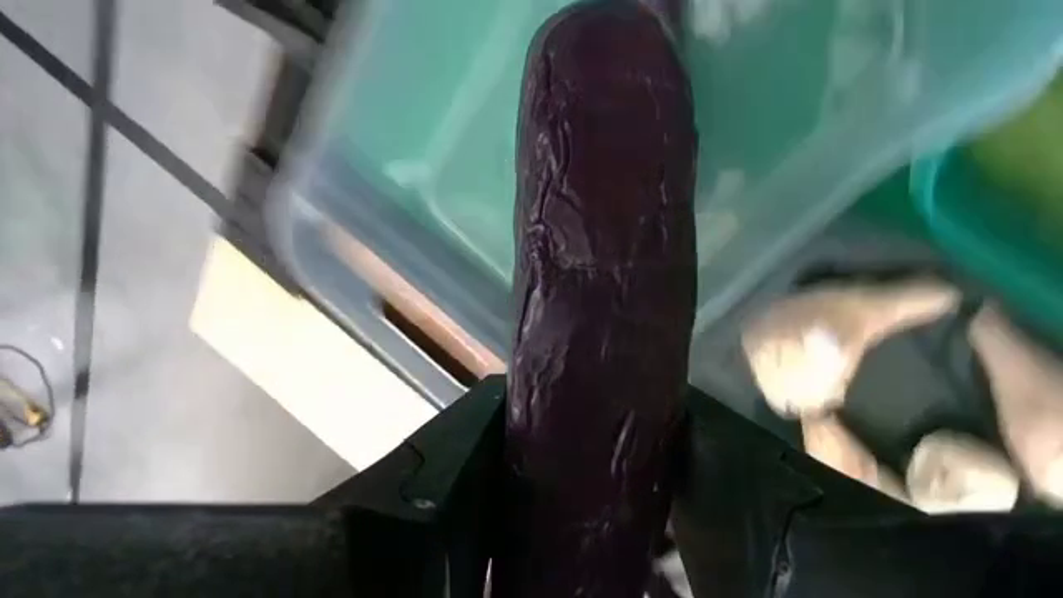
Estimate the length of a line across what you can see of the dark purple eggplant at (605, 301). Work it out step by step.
True size ≈ 2.6 cm
Opposite edges: (515, 296), (694, 307)
Size in the image = √((694 − 515)² + (307 − 296)²) = 179 px
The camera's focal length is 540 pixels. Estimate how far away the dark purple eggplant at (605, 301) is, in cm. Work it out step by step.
Depth = focal length × true size ÷ size in the image = 540 × 2.6 ÷ 179 = 7.8 cm
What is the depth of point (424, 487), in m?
0.062
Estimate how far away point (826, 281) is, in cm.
19.6
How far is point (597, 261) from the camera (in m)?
0.075
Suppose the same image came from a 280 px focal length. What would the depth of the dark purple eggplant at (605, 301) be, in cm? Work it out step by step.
Depth = focal length × true size ÷ size in the image = 280 × 2.6 ÷ 179 = 4.1 cm
